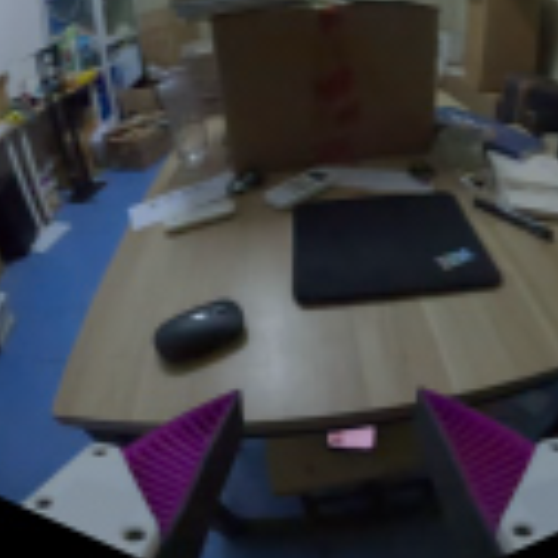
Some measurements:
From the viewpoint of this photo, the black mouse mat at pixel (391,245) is 49 centimeters away.
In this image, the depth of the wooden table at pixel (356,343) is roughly 39 centimeters.
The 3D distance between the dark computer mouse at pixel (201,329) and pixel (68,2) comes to 357 centimeters.
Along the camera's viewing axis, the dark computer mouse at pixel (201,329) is 39 centimeters out.
